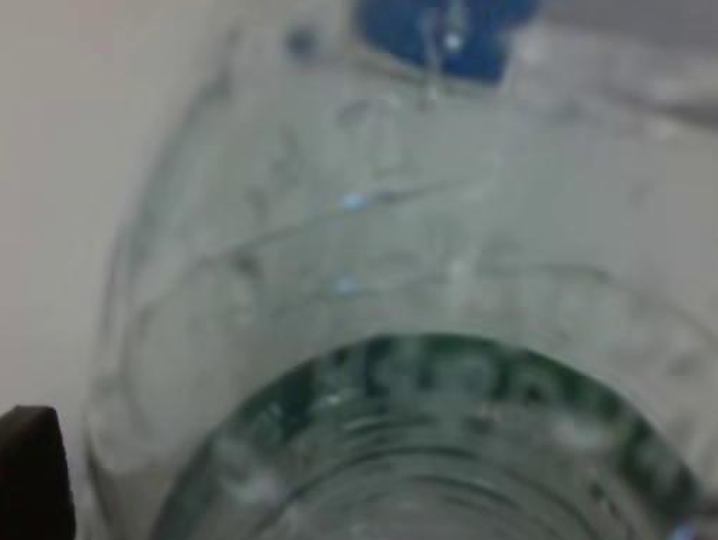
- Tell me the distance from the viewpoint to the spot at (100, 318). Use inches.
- 7.7 in
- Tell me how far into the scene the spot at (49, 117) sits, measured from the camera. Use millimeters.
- 246 mm
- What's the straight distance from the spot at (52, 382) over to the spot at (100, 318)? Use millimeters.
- 19 mm
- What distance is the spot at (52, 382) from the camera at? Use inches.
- 7.2 in
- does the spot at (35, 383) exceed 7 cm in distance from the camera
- Yes
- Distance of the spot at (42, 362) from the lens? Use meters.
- 0.185 m
